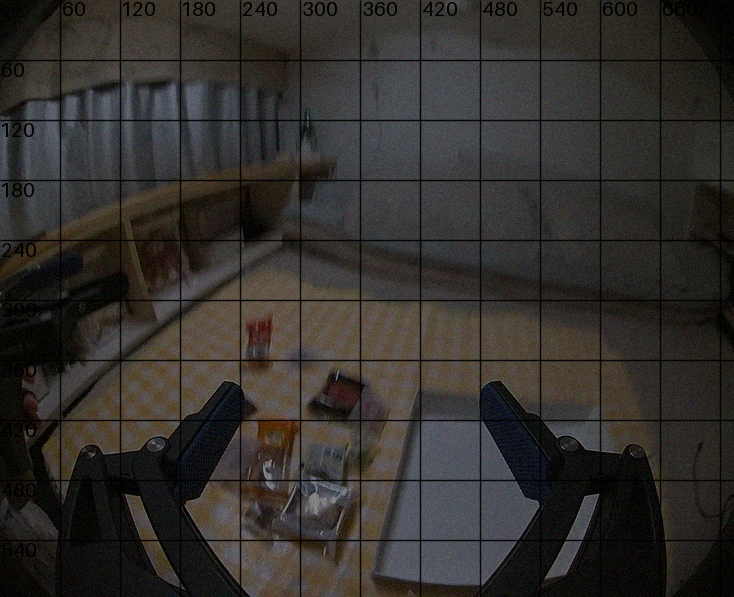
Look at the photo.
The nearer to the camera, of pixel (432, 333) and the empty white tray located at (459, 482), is the empty white tray located at (459, 482).
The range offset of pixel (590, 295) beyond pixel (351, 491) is 38.9cm.
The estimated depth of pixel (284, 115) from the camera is 110.4cm.
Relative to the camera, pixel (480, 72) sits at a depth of 81.2cm.
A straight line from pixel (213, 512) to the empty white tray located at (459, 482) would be 29.9cm long.
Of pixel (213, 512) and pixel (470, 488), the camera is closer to pixel (213, 512).
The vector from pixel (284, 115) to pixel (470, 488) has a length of 147.7cm.
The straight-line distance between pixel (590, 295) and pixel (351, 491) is 83.3cm.
